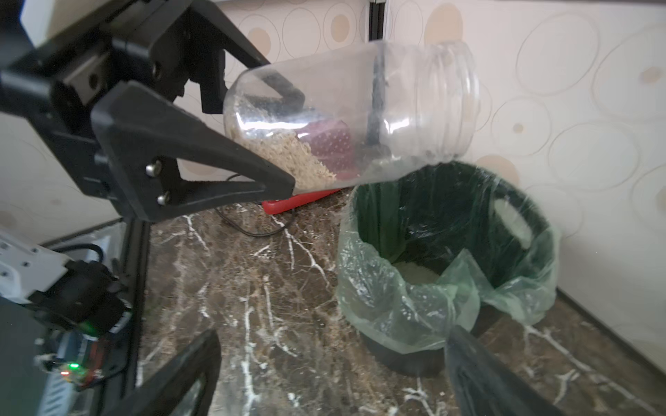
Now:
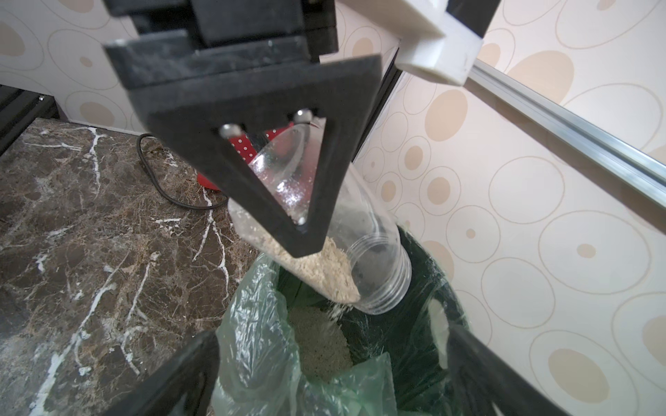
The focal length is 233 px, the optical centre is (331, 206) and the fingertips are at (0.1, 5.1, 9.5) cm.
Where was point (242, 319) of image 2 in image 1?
[350, 270]
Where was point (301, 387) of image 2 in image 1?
[408, 289]
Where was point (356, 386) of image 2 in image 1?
[449, 278]
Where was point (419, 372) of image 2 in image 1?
[509, 263]
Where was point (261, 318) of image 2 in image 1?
[362, 263]
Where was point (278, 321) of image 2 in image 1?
[374, 258]
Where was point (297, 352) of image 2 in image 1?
[397, 271]
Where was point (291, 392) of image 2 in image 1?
[403, 294]
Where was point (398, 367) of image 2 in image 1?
[490, 268]
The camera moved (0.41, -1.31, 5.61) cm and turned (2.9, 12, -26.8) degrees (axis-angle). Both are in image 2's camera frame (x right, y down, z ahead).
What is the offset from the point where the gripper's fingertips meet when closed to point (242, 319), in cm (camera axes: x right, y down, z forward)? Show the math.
In image 1: (350, 270)
Lens distortion: small
Without the rotation = (350, 270) rotated by (-2.9, -12, 26.8) degrees = (268, 274)
Parallax in y = 274 - 319 = -45 px
Pixels from centre = 274 - 206 = 68 px
Depth = (focal length * move down - pixels from centre * move ahead) / parallax = (233 * (-1.31) - 68 * 5.61) / (-45) = (-305.23 - 381.48) / (-45) = -686.71 / (-45) = 15.3 cm
Right of the camera: about -5.8 cm
Down from the camera: about 6.9 cm
Offset = (right, down, depth) - fingertips = (-5.8, 6.9, 15.3) - (0.1, 5.1, 9.5) = (-5.9, 1.8, 5.8) cm
Would the fingertips close on that exact spot? no
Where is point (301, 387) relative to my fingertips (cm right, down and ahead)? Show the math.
In image 1: (408, 289)
Lens distortion: small
Without the rotation = (408, 289) rotated by (-2.9, -12, 26.8) degrees = (312, 314)
Parallax in y = 314 - 387 = -73 px
Pixels from centre = 314 - 206 = 108 px
Depth = (focal length * move down - pixels from centre * move ahead) / parallax = (233 * (-1.31) - 108 * 5.61) / (-73) = (-305.23 - 605.88) / (-73) = -911.11 / (-73) = 12.5 cm
Right of the camera: about -1.6 cm
Down from the camera: about 9.1 cm
Offset = (right, down, depth) - fingertips = (-1.6, 9.1, 12.5) - (0.1, 5.1, 9.5) = (-1.7, 4.0, 3.0) cm
Would the fingertips close on that exact spot? no
